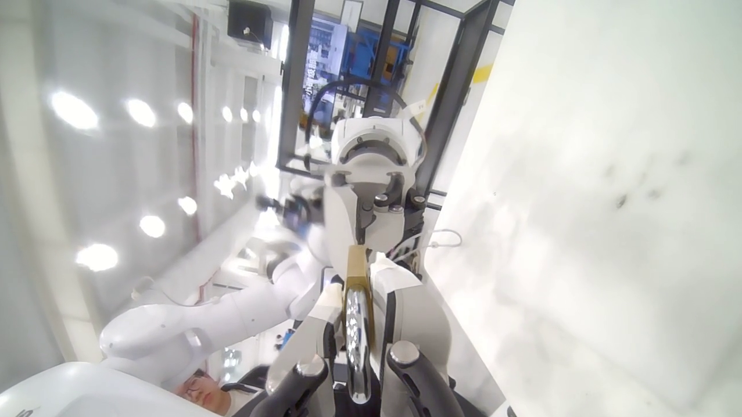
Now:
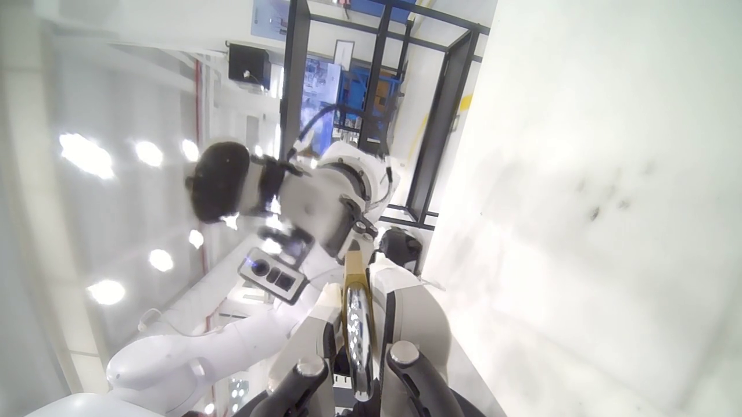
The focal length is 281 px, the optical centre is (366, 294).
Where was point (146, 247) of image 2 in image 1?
[138, 212]
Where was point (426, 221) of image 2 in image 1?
[432, 200]
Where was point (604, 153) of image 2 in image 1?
[636, 137]
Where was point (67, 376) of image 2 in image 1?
[58, 341]
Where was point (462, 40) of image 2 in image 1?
[480, 7]
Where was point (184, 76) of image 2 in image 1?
[180, 31]
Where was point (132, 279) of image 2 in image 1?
[124, 245]
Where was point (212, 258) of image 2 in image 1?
[206, 226]
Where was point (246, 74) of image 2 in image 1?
[246, 31]
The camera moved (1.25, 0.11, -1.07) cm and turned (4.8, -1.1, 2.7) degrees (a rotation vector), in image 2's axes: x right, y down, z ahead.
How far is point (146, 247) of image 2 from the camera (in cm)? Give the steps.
Match in image 1: (138, 212)
Lens distortion: too large to triangulate
Estimated depth ~ 393.6 cm
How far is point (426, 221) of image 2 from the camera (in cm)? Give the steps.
Match in image 1: (432, 200)
Lens distortion: small
Corrected for the turn = (432, 200) rotated by (-4.8, 1.1, -2.7) degrees = (432, 222)
Parallax in x = 432 - 426 = 6 px, too small to triangulate
Estimated depth ~ 146.2 cm
